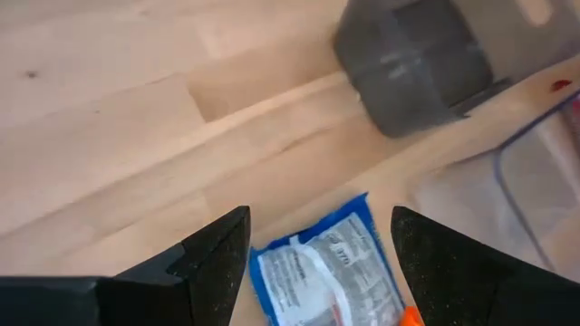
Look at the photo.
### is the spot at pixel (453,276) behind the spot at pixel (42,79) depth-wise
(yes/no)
No

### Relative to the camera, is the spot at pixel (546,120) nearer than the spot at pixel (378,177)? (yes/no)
No

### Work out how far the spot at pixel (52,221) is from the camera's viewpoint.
That's 191 millimeters.

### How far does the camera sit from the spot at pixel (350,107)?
271 millimeters.

